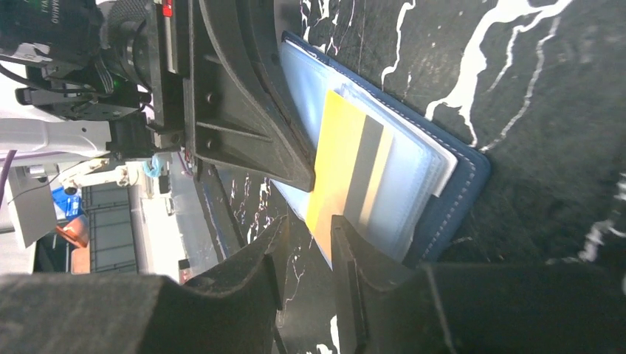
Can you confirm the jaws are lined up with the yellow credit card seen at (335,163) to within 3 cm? yes
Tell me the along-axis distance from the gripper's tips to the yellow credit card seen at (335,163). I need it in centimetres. approx. 2.7 cm
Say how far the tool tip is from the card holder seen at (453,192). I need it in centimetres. approx. 6.6 cm
